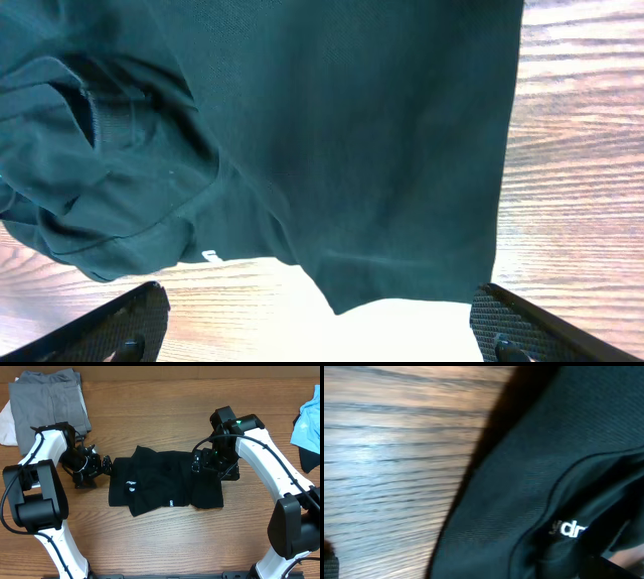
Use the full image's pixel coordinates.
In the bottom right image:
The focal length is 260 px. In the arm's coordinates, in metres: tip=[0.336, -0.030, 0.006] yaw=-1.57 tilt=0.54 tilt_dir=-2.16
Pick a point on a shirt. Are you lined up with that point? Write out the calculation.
Shirt: pixel (578, 453)
Where the gripper would land: (436, 522)
Offset right in the picture: about 0.056 m
Offset up in the picture: about 0.027 m
Picture right, in the arm's axes = (cos(yaw), sin(yaw)) = (cos(-1.57), sin(-1.57)) = (0.001, -1.000)
Picture up, in the arm's axes = (-sin(yaw), cos(yaw)) = (1.000, 0.001)
Move = offset right * picture right + offset up * picture up = 0.056 * (0.001, -1.000) + 0.027 * (1.000, 0.001) = (0.027, -0.056) m
Goal = tip + move = (0.336, -0.030) + (0.027, -0.056) = (0.363, -0.086) m
Distance to move = sqrt(0.027^2 + (-0.056)^2) = 0.062 m
Lined up (within 0.02 m)? 0.062 >= 0.02, so no
